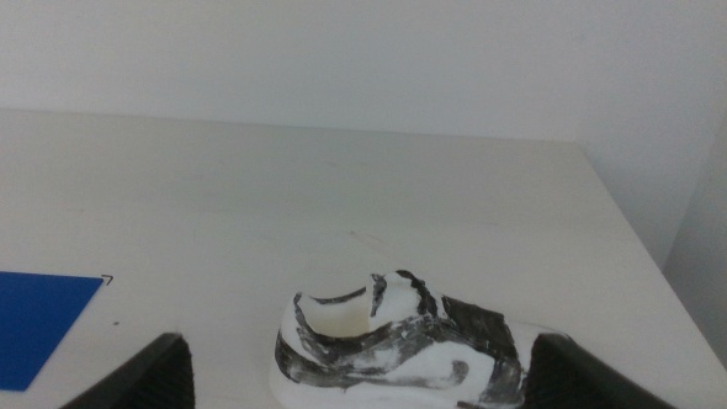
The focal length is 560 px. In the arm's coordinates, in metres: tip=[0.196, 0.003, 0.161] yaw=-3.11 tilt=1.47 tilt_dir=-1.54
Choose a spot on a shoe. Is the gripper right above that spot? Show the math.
Shoe: at (401, 345)
Spot straight below the gripper: below the image
Error right in the image ~ 0.024 m
Error up in the image ~ 0.118 m
Image right, in the arm's axes = (cos(yaw), sin(yaw)) = (cos(-3.11), sin(-3.11)) = (-1.000, -0.032)
Image up, in the arm's axes = (-sin(yaw), cos(yaw)) = (0.032, -1.000)
Move = error right * image right + error up * image up = 0.024 * (-1.000, -0.032) + 0.118 * (0.032, -1.000) = (-0.020, -0.119) m
Goal = tip + move = (0.196, 0.003) + (-0.020, -0.119) = (0.176, -0.116) m
Distance to move = sqrt((-0.020)**2 + (-0.119)**2) = 0.121 m
Lined up (within 0.02 m)? 0.121 >= 0.02, so no
